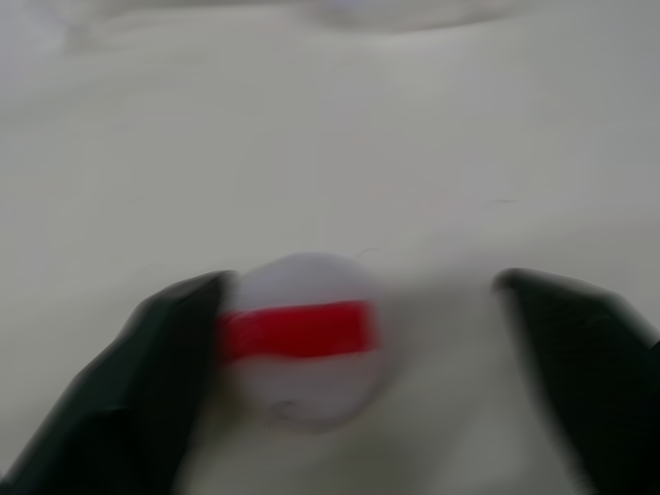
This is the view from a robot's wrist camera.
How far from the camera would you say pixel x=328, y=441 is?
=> 0.084 meters.
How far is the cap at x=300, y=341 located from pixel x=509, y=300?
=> 0.048 meters.
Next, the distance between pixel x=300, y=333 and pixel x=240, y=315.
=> 0.014 meters.
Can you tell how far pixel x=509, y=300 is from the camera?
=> 0.092 meters.
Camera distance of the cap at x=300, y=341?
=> 0.082 meters.
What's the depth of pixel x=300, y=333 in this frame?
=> 0.082 meters.
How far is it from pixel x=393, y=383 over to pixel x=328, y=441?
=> 0.019 meters.
